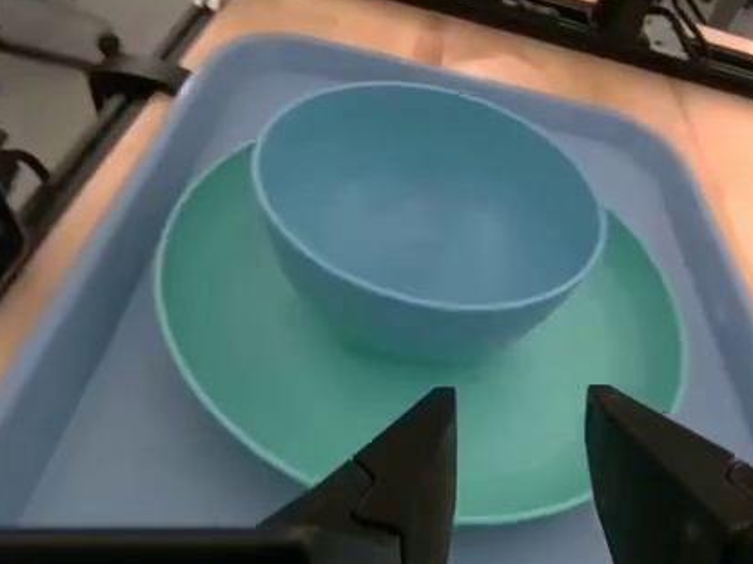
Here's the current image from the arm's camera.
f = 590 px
1. If I wanted my jaws lined up with the plate at column 262, row 396, how far would I slide sideways? Give it in cm. Use signs: + is left.
9.2
2. Would moving the gripper 5 centimetres in its pointing direction leave it still before the plate at column 262, row 396? Answer yes or no.
Yes
